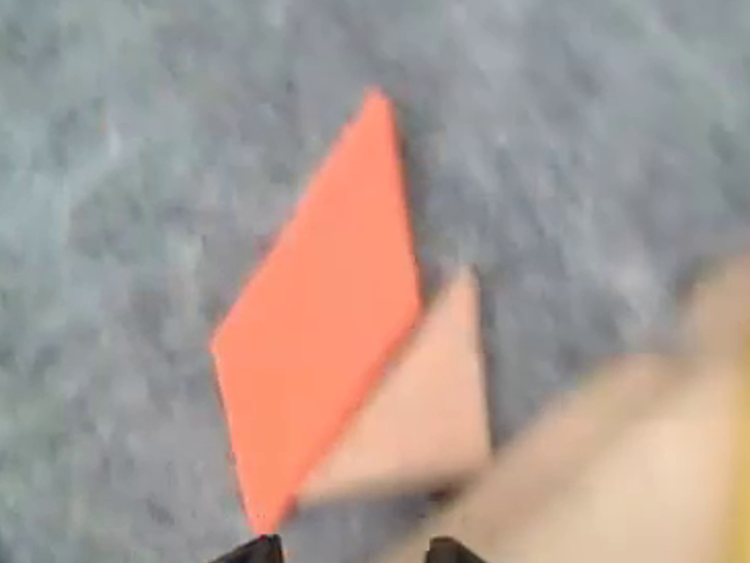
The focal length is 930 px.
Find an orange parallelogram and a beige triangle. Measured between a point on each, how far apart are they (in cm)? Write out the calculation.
Orange parallelogram: pixel (321, 317), depth: about 15.6 cm
Beige triangle: pixel (407, 422), depth: about 16.1 cm
Difference across the image: about 2.3 cm
Depth difference = 16.1 - 15.6 = 0.5 cm
Straight-line distance = sqrt(difference across the image^2 + depth difference^2) = sqrt(2.3^2 + 0.5^2) = 2.4 cm
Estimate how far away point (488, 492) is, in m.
0.17
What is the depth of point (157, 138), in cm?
15.8
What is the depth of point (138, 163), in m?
0.16
